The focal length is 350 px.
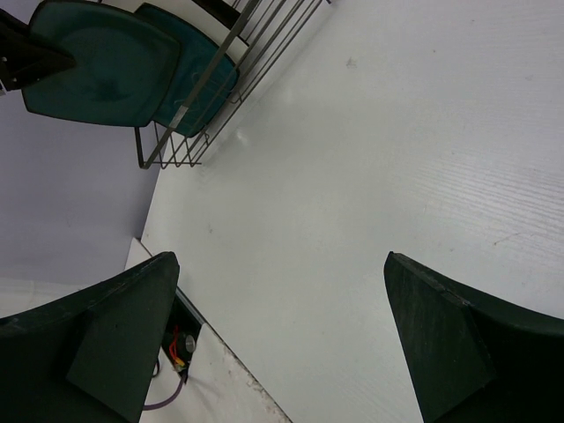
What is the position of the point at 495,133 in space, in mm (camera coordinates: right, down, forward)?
(189, -67, 299)

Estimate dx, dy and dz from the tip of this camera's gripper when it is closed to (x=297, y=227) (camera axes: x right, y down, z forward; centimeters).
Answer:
(2.4, 0.2, 31.0)

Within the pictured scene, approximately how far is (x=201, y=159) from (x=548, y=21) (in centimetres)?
54.6

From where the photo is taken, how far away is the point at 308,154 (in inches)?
18.22

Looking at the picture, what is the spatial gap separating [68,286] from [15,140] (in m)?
0.349

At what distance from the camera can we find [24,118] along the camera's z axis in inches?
25.87

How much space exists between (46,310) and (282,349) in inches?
15.79

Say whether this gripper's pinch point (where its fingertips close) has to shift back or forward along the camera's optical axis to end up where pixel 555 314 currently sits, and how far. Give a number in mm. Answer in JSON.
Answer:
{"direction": "forward", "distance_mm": 103}

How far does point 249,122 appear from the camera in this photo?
575mm

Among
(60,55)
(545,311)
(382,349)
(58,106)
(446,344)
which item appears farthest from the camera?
(58,106)

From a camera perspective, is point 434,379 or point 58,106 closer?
point 434,379

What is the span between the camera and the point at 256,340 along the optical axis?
488 mm

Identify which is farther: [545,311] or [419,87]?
[419,87]

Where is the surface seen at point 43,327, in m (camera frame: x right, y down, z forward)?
(-0.047, 0.023, 0.069)

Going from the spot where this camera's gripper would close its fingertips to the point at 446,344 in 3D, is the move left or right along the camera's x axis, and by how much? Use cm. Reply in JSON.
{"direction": "right", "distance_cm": 4.5}

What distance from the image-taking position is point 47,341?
68mm

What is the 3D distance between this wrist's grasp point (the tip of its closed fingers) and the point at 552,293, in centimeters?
23.3

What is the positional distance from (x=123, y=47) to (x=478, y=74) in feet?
1.438

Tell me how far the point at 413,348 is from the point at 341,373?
29.5 cm

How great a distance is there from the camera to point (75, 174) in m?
0.743

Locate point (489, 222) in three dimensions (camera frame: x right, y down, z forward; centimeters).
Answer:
(17.9, 1.1, 29.3)

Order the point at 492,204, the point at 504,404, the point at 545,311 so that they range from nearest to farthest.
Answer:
the point at 504,404, the point at 545,311, the point at 492,204

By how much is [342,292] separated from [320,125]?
214mm

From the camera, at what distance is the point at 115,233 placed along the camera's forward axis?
0.839 meters

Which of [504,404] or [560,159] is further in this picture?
[560,159]

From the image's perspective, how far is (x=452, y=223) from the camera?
0.315m

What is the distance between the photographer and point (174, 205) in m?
0.731
